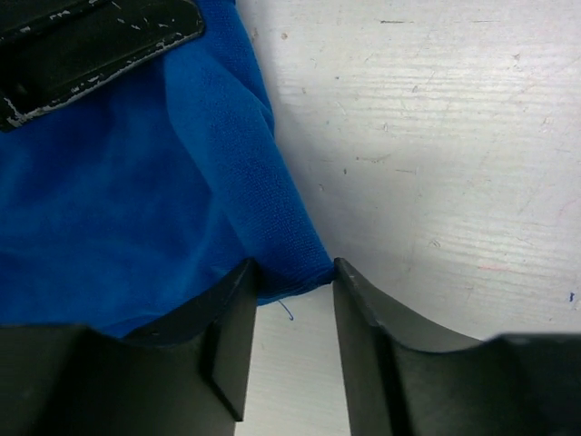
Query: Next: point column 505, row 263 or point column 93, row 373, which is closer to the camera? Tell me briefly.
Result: Going with point column 93, row 373.
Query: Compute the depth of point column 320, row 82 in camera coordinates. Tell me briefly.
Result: Around 163 mm.
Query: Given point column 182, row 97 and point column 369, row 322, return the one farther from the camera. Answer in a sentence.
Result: That would be point column 182, row 97.
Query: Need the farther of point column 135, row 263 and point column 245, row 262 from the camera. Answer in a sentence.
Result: It would be point column 135, row 263.
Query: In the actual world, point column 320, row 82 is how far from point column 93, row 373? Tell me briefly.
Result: Around 153 mm, point to point.
